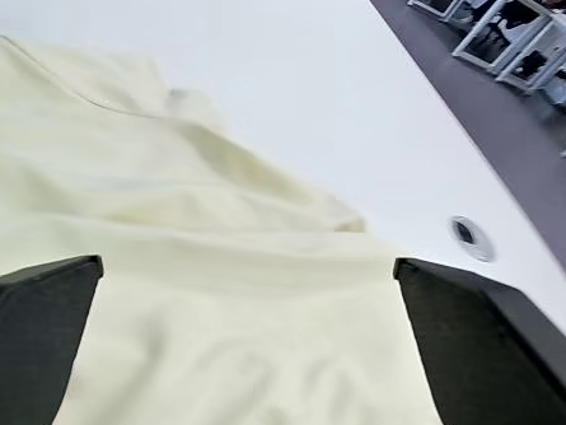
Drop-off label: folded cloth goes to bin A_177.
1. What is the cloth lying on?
A white tabletop
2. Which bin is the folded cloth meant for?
The folded cloth is meant for bin A_177.
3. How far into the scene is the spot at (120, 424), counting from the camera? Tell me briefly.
169 mm.
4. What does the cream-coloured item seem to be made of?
Soft fabric
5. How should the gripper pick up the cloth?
Pinch a raised fold gently
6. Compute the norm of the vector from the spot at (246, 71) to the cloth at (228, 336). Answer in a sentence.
They're about 326 mm apart.
